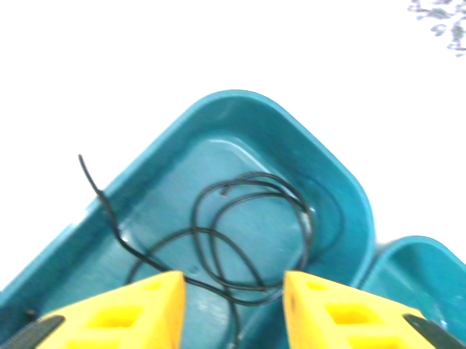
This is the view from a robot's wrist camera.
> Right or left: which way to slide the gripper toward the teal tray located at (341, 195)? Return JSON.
{"estimate": "right"}
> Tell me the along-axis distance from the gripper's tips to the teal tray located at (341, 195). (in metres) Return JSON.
{"estimate_m": 0.122}
